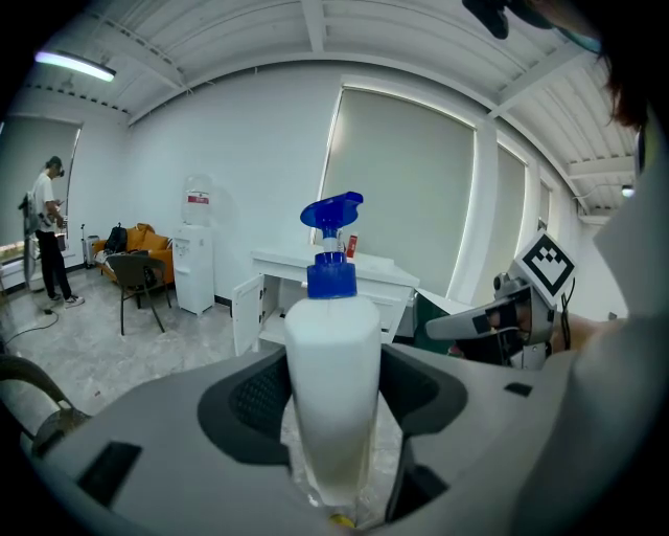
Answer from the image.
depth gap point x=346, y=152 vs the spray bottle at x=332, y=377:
1.3 m.
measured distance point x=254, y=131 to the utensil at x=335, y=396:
Not in view.
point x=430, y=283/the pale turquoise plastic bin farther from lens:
No pale turquoise plastic bin visible.
